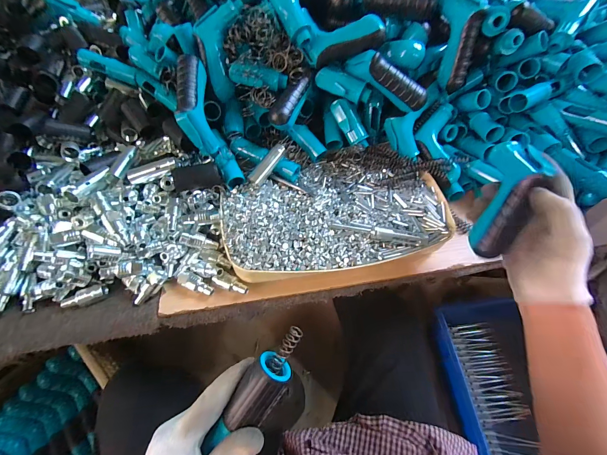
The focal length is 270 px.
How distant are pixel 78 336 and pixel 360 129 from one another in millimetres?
489

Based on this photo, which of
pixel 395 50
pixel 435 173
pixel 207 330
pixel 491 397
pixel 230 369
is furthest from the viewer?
pixel 207 330

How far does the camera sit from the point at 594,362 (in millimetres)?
254

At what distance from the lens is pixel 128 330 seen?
0.368 m

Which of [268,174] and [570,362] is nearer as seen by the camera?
[570,362]

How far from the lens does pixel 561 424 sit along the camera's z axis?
0.864ft

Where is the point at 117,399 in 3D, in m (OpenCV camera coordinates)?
(-0.298, 0.275, 0.436)

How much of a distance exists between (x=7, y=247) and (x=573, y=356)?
68.1cm

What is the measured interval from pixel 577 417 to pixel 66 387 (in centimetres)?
91.3

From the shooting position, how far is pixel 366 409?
0.450m

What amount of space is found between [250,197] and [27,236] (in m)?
0.316

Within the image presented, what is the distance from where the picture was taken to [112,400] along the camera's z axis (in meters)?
0.439

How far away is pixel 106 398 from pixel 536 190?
66.4cm

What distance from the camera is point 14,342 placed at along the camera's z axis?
0.346m

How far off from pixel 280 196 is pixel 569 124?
0.505 m

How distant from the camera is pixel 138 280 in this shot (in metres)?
0.367

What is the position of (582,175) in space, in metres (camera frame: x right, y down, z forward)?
(0.439, -0.083, 0.429)

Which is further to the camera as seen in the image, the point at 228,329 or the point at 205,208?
the point at 228,329

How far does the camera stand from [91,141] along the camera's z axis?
52.7 cm

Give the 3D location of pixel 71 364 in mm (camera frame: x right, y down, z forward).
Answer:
(-545, 323, 642)

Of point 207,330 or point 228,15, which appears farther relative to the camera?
point 207,330

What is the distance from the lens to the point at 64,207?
0.385 meters

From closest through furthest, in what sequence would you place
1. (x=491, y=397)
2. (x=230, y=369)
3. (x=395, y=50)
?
(x=230, y=369)
(x=395, y=50)
(x=491, y=397)
